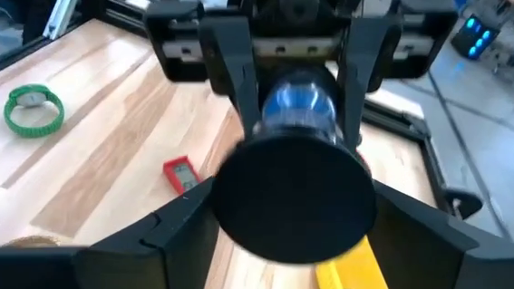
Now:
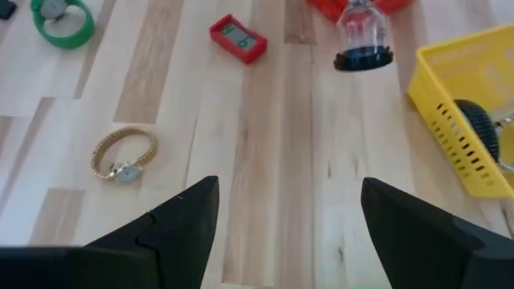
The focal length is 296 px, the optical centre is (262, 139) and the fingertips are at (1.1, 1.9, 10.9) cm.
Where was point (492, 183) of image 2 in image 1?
out of view
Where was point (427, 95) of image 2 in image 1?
[330, 285]
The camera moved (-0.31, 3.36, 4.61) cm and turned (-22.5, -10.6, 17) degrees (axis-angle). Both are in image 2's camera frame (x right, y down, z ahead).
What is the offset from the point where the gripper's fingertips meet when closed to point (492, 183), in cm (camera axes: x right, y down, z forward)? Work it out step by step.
In image 1: out of view, so can't triangulate
Depth ≈ 23.6 cm
Right of the camera ≈ 18.6 cm
Down from the camera ≈ 3.5 cm
From the fingertips = (right, down, depth) - fingertips = (18.6, 3.5, 23.6) - (1.1, 1.9, 10.9) = (17.5, 1.6, 12.7) cm
Between the fingers? no
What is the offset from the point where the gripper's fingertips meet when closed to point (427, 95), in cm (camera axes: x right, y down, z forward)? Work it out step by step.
In image 1: (330, 285)
Lens distortion: small
With the camera's turn undone = (330, 285) rotated by (22.5, 10.6, -17) degrees = (404, 132)
Shift in y = 132 - 95 = 37 px
Pixels from centre = 132 - 139 = -7 px
Depth = (focal length × move down - pixels from centre × move ahead) / shift = (296 × 3.36 - (-7) × 4.61) / 37 = (994.56 - (-32.27)) / 37 = 1026.83 / 37 = 27.8 cm
Right of the camera = (x - centre x) × depth / focal length = (427 - 262) × 27.8 / 296 = 15.5 cm
Down from the camera = (y - centre y) × depth / focal length = (95 - 139) × 27.8 / 296 = -4.1 cm
From the fingertips = (right, down, depth) - fingertips = (15.5, -4.1, 27.8) - (1.1, 1.9, 10.9) = (14.4, -6.0, 16.9) cm
Between the fingers? no
